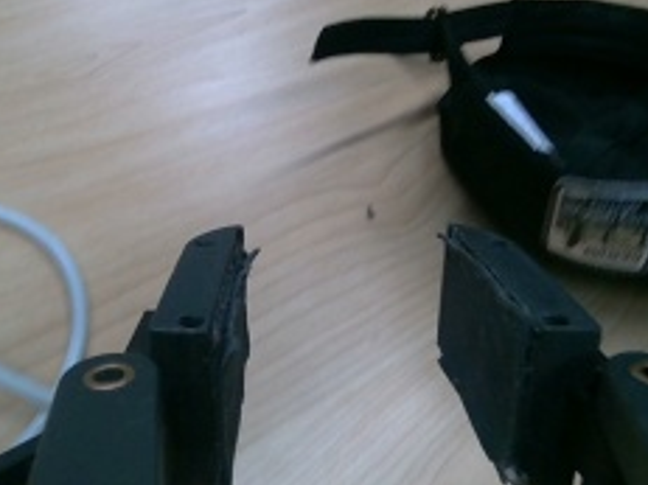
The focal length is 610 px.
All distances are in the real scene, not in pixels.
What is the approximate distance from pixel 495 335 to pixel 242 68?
0.270m

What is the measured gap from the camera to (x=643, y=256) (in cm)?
20.0

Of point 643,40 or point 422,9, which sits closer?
point 643,40

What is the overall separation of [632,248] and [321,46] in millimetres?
144

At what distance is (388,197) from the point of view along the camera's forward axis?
0.895 feet

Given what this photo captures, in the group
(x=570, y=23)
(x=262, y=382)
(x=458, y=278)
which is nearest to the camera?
(x=458, y=278)

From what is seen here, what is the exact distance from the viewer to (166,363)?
72 millimetres

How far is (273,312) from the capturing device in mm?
226

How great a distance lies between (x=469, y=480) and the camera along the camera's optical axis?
0.635 feet

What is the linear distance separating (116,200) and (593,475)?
0.719 ft

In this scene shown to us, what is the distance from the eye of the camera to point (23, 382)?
0.190 meters

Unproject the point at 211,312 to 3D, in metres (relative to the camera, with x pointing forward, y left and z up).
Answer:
(0.076, 0.014, -0.009)

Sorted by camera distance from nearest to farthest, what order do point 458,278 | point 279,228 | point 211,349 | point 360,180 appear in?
point 211,349 → point 458,278 → point 279,228 → point 360,180

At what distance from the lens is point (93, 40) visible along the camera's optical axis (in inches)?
12.84

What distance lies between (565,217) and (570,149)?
3.23 inches

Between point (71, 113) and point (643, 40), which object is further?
point (643, 40)

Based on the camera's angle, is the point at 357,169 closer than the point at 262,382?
No

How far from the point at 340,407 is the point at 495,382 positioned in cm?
12.7

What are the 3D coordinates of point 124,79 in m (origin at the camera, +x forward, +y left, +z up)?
(0.306, 0.103, 0.084)

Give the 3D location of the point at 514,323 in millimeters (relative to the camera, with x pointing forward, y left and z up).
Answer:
(79, -24, -10)

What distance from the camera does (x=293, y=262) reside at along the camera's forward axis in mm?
242

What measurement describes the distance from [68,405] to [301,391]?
0.149 metres

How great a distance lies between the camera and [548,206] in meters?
0.194
